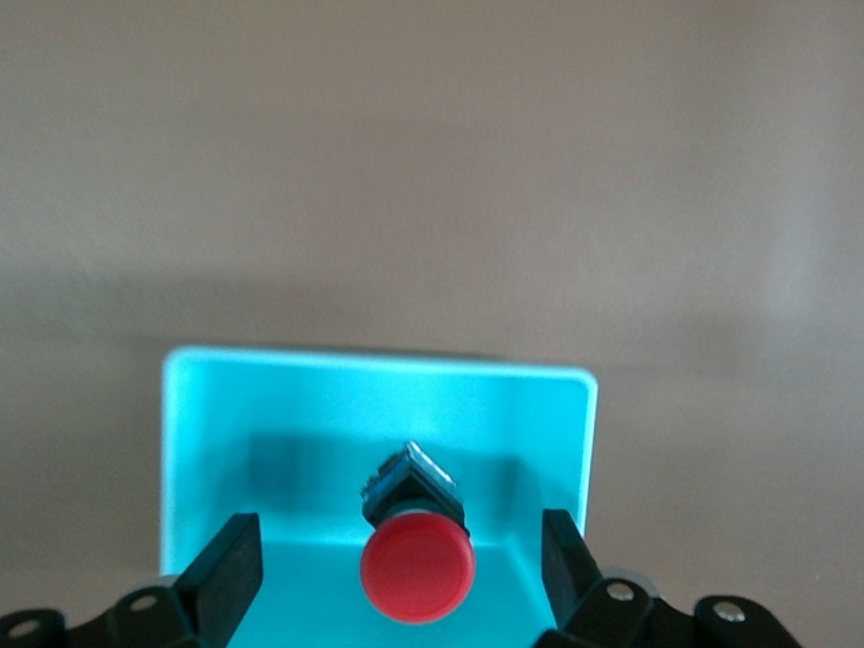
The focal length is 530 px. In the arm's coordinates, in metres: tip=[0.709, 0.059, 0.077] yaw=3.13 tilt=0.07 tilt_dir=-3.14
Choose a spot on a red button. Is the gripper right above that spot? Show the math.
Red button: pixel (419, 563)
Where the gripper would land: (403, 506)
Gap right in the image ~ 0.004 m
Gap up in the image ~ -0.015 m
Image right, in the arm's axes = (cos(yaw), sin(yaw)) = (cos(3.13), sin(3.13)) = (-1.000, 0.012)
Image up, in the arm's axes = (-sin(yaw), cos(yaw)) = (-0.012, -1.000)
Move = gap right * image right + gap up * image up = 0.004 * (-1.000, 0.012) + (-0.015) * (-0.012, -1.000) = (-0.004, 0.015) m
New position = tip + move = (0.709, 0.059) + (-0.004, 0.015) = (0.705, 0.074) m
Length of the move = sqrt((-0.004)**2 + 0.015**2) = 0.016 m
Lined up (within 0.02 m)? 0.016 < 0.02, so yes
